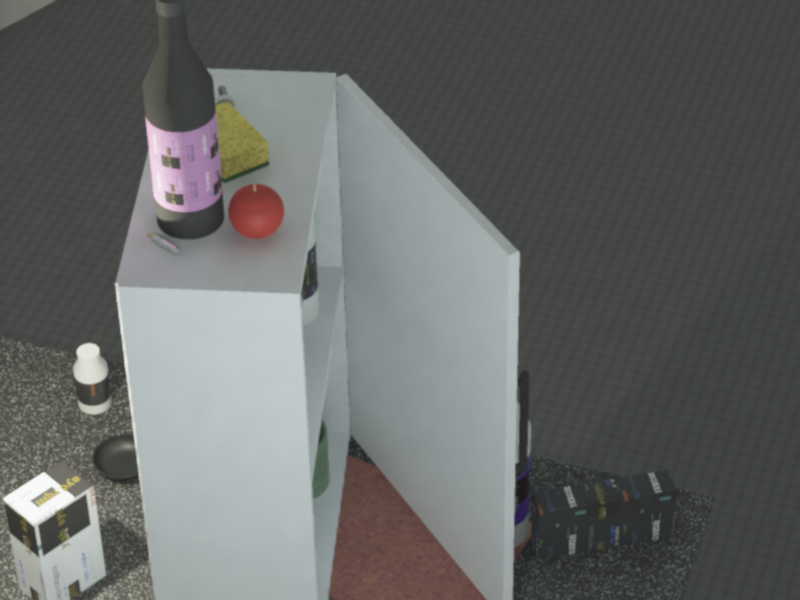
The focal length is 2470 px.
Q1. Along the viewing direction, how far away is the bowl at x=116, y=458? (in meters)
A1. 3.34 meters or so.

Q2. How far off is the plug at x=165, y=244 from whoever took this picture? (in meters)
A2. 2.72 meters from the camera.

Q3. Camera-to-box at x=55, y=535 range? (in meters)
A3. 3.07 meters from the camera.

Q4. I'd like the distance from the camera to pixel x=760, y=566. (in meters)
A4. Its depth is about 4.37 meters.

Q5. what depth is the bottle at x=92, y=380 at
(in meters)
A5. I'd estimate 3.37 meters.

Q6. What depth would a depth sensor at the camera report for pixel x=326, y=317? (in meters)
A6. The depth is 3.09 meters.

Q7. camera distance: pixel x=662, y=476 less than pixel x=542, y=145? Yes or no?
A7. yes

